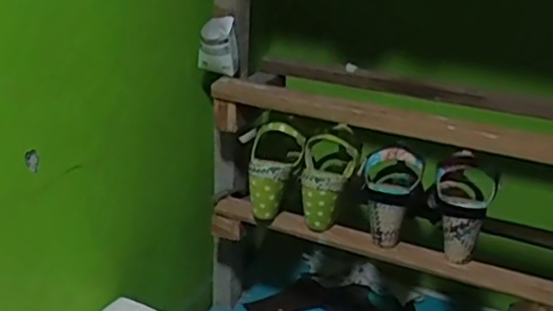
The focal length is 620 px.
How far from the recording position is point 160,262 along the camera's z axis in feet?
3.370

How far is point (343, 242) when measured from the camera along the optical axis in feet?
3.015

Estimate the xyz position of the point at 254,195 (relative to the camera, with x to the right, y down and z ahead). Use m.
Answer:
(-0.032, 0.059, 0.922)

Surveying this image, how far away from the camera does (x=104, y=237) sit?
2.909 feet

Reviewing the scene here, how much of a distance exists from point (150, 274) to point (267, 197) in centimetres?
25.6

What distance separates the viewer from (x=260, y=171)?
35.92 inches

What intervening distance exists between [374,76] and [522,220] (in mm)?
335

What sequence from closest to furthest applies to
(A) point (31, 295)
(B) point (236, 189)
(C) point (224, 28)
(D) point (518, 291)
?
1. (A) point (31, 295)
2. (D) point (518, 291)
3. (C) point (224, 28)
4. (B) point (236, 189)

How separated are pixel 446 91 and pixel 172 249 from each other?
1.686 feet

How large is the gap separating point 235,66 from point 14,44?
14.31 inches

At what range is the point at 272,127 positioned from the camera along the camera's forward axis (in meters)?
0.936

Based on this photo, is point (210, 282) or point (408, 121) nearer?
point (408, 121)

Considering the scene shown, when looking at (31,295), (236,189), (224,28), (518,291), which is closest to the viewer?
(31,295)

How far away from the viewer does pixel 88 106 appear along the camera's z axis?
31.16 inches

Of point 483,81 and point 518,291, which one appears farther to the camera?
point 483,81

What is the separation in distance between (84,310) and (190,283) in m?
0.258

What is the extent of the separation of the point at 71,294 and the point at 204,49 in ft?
1.298

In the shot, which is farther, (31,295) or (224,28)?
(224,28)

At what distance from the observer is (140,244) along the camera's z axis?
98.1cm

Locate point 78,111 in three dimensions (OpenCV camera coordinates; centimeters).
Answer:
(-24.8, -5.5, 77.7)

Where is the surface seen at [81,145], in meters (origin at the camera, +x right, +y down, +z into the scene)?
(-0.248, -0.013, 0.791)

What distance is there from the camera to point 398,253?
2.904 feet

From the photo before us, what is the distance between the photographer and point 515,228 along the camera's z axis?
100.0 centimetres
